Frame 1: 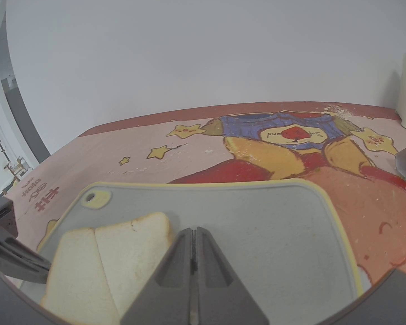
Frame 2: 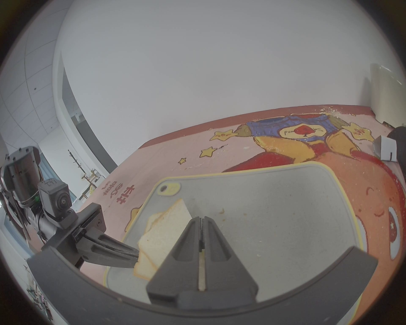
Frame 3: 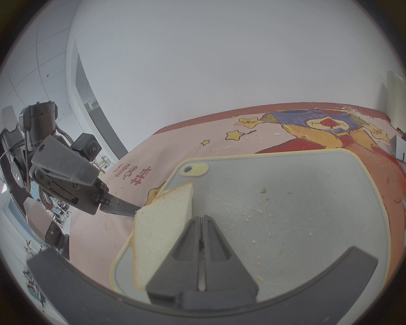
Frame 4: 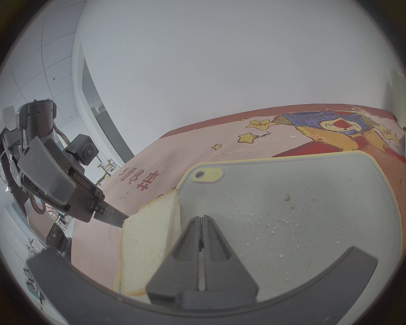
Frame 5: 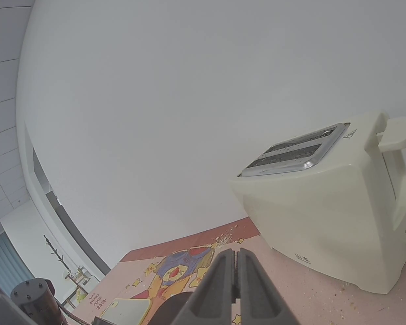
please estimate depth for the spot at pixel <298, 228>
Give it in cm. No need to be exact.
About 15 centimetres.
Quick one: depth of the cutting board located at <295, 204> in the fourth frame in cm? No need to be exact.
About 7 centimetres.
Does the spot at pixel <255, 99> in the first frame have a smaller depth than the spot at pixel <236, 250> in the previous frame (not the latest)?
No.
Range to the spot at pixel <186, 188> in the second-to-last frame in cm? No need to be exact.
About 14 centimetres.
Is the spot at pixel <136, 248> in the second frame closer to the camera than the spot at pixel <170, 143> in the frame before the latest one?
Yes.
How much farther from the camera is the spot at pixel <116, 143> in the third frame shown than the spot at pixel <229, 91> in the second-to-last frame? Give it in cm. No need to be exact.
151 centimetres.
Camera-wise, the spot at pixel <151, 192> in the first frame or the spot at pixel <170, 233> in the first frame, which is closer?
The spot at pixel <170, 233> in the first frame.
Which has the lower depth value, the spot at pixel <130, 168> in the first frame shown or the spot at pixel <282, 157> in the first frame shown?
The spot at pixel <282, 157> in the first frame shown.
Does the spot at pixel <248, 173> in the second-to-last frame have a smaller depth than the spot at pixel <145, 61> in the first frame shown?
Yes.
